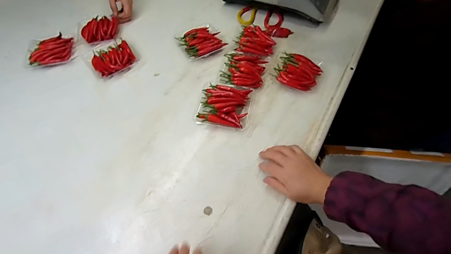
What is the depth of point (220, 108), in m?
0.530
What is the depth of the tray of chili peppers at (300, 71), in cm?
60.1
